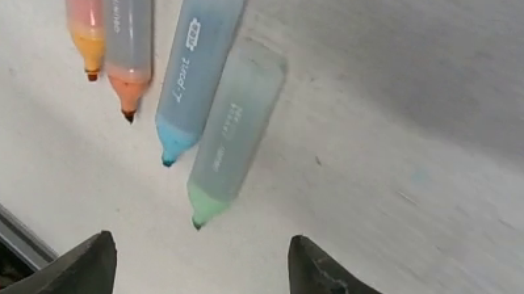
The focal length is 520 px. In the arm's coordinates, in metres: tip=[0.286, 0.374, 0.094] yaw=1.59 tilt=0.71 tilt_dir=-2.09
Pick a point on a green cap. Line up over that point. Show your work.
Green cap: pixel (205, 208)
Where the gripper would land: (327, 147)
Gap right in the image ≈ -0.054 m
Gap up in the image ≈ -0.045 m
Image right, in the arm's axes = (cos(yaw), sin(yaw)) = (cos(1.59), sin(1.59)) = (-0.019, 1.000)
Image up, in the arm's axes = (-sin(yaw), cos(yaw)) = (-1.000, -0.019)
Move = gap right * image right + gap up * image up = -0.054 * (-0.019, 1.000) + (-0.045) * (-1.000, -0.019) = (0.046, -0.053) m
Goal = tip + move = (0.286, 0.374) + (0.046, -0.053) = (0.332, 0.321) m
Distance to move = sqrt(0.046^2 + (-0.053)^2) = 0.070 m
Lined up before moving (within 0.02 m)? 0.070 >= 0.02, so no
